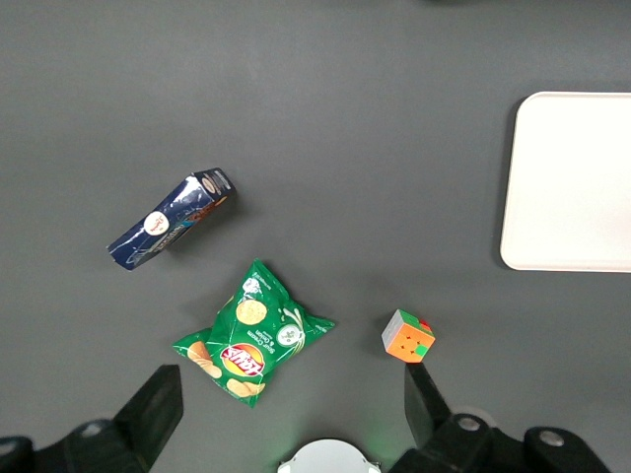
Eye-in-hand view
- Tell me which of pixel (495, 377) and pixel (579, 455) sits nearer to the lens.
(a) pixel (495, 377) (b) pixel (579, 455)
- (b) pixel (579, 455)
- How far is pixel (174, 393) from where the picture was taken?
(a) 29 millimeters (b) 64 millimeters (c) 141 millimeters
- (c) 141 millimeters
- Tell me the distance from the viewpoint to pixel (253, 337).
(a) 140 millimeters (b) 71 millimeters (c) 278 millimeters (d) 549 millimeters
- (d) 549 millimeters
